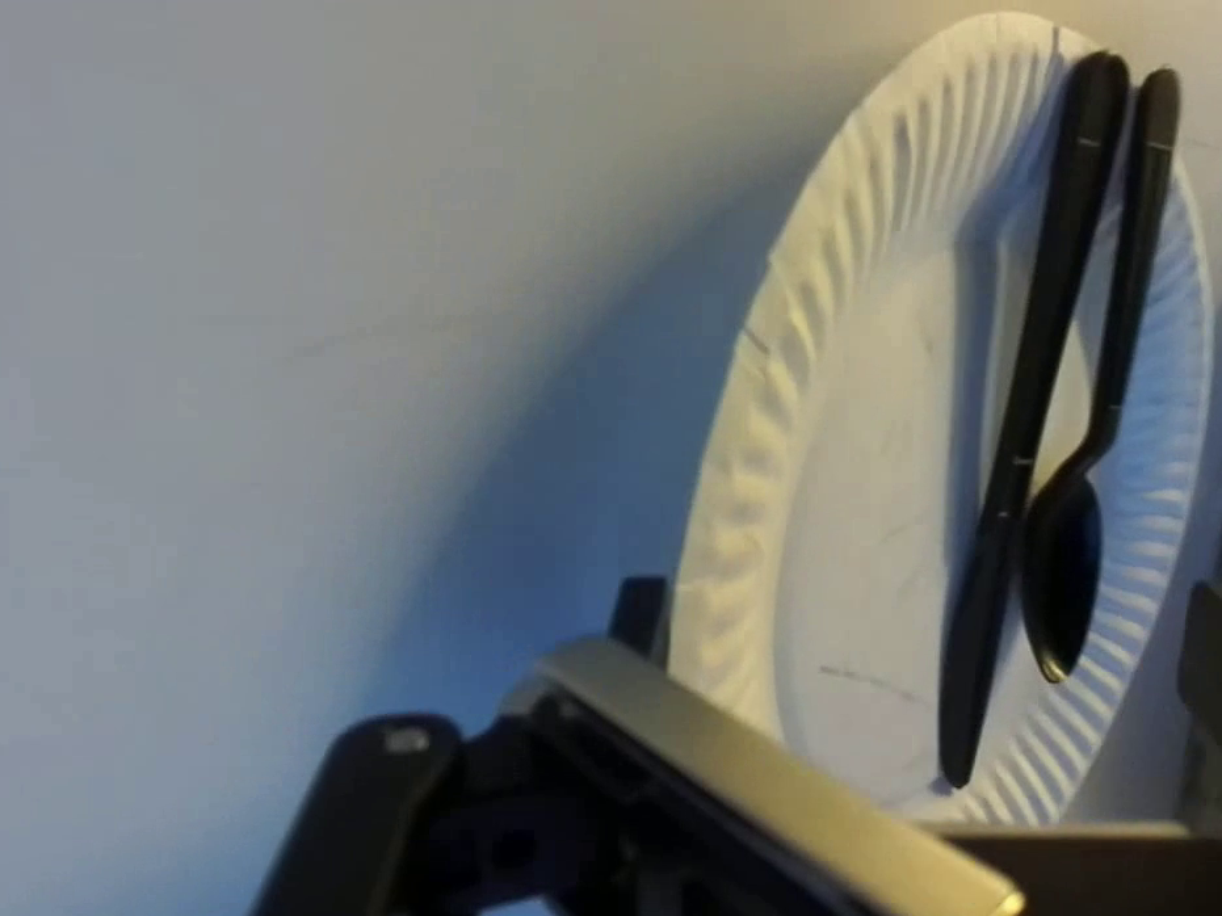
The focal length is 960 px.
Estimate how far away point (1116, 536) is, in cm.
28.6
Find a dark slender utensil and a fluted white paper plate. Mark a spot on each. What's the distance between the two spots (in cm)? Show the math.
Dark slender utensil: at (1096, 87), depth: about 20.6 cm
Fluted white paper plate: at (845, 461), depth: about 19.4 cm
Gap across the image: about 9.7 cm
Depth gap = 20.6 - 19.4 = 1.2 cm
Distance = sqrt(gap across the image^2 + depth gap^2) = sqrt(9.7^2 + 1.2^2) = 9.8 cm
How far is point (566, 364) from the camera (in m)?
0.145
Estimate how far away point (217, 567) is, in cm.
11.5
